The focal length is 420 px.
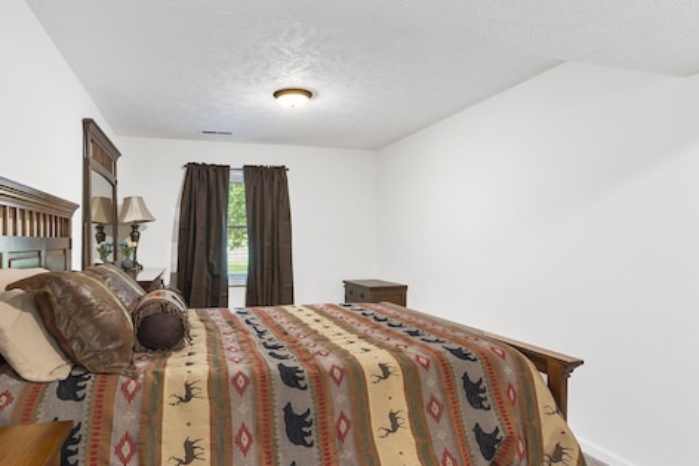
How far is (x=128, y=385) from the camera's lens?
52.3 inches

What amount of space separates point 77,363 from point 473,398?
4.93 ft

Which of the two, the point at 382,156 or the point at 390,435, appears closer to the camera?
the point at 390,435

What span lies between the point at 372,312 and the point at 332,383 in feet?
3.81

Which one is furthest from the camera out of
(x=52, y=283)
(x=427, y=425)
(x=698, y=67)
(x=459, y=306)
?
(x=459, y=306)

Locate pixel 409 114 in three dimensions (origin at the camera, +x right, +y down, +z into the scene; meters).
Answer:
(0.53, -1.08, 3.97)

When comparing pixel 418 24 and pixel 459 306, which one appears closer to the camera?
pixel 418 24

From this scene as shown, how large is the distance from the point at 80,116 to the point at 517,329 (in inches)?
138

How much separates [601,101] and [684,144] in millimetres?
562

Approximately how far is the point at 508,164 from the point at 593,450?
201 cm

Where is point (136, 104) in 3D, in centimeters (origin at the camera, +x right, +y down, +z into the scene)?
(-177, -106, 337)

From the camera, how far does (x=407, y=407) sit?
1621 mm

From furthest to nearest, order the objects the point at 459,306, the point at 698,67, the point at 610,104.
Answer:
the point at 459,306 > the point at 610,104 > the point at 698,67

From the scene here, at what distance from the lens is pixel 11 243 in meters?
1.62

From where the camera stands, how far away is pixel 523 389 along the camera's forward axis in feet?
5.89

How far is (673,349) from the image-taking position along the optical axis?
2.31 metres

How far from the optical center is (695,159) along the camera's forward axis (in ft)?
7.47

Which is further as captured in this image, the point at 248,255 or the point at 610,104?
the point at 248,255

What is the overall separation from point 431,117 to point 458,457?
125 inches

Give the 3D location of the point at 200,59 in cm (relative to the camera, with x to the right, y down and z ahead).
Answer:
(-95, -109, 262)

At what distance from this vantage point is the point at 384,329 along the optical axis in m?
2.22

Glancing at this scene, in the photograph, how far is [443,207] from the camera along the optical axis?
13.6ft

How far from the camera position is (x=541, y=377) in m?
1.86
